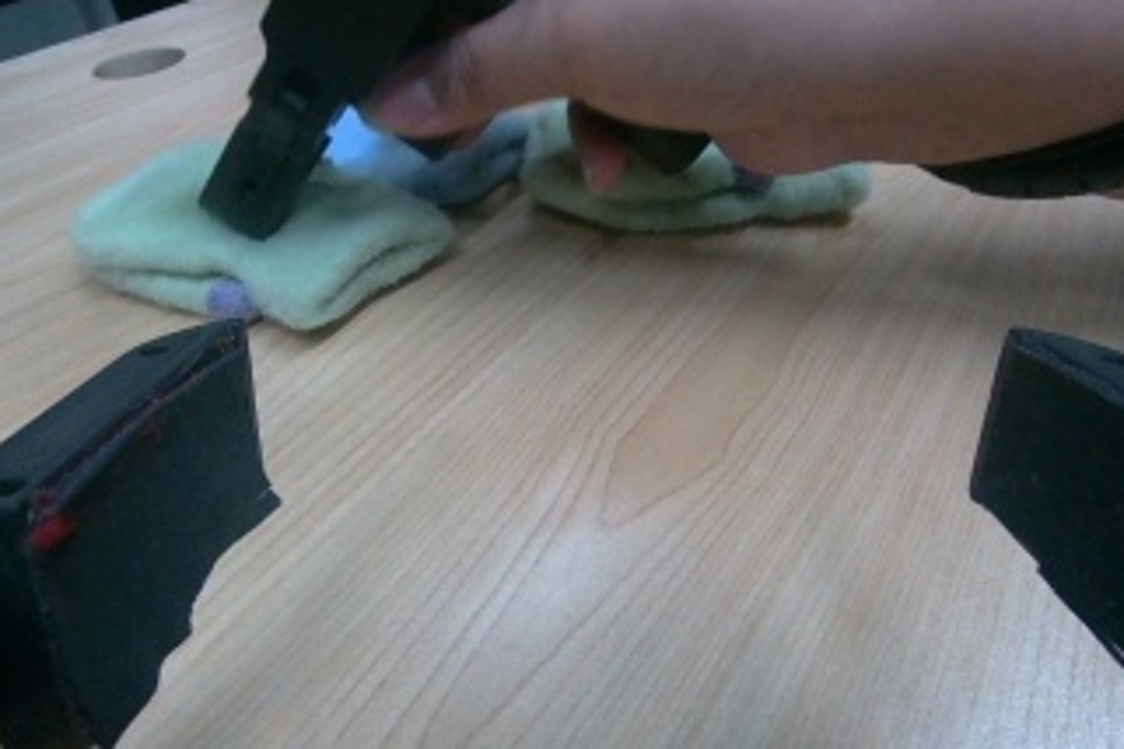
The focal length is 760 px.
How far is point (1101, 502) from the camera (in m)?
0.074
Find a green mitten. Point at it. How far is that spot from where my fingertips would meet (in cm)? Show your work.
Where the fingertips would meet: at (611, 380), depth ≈ 11.4 cm
Green mitten: at (362, 232), depth ≈ 22.8 cm
Forward = object depth − fingertip depth = 22.8 − 11.4 = 11.4 cm
Right of the fingertips ≈ -6.5 cm
Down from the fingertips ≈ -3.6 cm
Total distance = √(forward² + right² + down²) = √(11.4² + (-6.5)² + (-3.6)²) = 13.6 cm
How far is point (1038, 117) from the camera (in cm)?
16.3
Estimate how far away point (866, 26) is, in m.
0.158
